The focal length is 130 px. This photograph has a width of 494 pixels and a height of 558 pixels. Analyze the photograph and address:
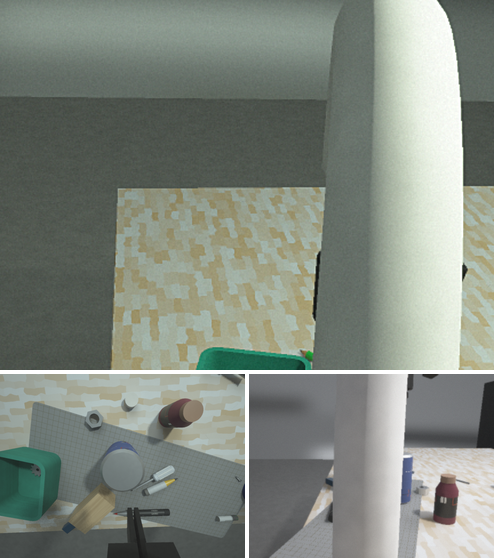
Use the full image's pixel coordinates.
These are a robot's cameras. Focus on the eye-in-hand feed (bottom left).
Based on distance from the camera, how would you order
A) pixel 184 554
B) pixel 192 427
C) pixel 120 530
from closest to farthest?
pixel 192 427 < pixel 120 530 < pixel 184 554

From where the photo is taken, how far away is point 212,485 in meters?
0.33

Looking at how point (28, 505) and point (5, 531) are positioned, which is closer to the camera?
point (28, 505)

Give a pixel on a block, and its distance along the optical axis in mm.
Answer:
(93,508), 280 mm

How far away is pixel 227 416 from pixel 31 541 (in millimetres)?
1809

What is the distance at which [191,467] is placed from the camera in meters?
0.32

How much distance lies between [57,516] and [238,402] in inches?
19.97

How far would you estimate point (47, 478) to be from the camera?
255mm

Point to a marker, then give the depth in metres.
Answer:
(158, 487), 0.312 metres

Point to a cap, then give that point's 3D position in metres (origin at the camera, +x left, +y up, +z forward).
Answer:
(131,400), at (-0.018, 0.130, 0.258)

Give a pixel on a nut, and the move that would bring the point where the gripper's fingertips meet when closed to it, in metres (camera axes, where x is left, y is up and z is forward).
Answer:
[89, 417], offset (0.075, 0.140, 0.168)

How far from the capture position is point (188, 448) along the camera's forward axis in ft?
1.00

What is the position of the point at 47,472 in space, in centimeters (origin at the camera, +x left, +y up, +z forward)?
(14.2, -1.3, 24.9)

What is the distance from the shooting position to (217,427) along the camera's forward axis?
296 mm

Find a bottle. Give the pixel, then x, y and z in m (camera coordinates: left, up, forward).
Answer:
[180, 413], at (-0.089, 0.080, 0.200)

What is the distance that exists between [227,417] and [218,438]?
0.05 m

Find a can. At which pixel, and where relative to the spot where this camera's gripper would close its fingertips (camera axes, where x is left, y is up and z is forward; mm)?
(122, 467), offset (8, 38, 86)

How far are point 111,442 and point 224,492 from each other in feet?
1.04

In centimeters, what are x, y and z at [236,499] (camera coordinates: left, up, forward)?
(-30.1, -8.9, 34.6)

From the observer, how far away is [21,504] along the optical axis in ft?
0.97

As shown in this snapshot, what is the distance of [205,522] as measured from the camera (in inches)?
14.32

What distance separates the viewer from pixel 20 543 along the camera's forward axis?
1347 millimetres

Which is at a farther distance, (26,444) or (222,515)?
(222,515)
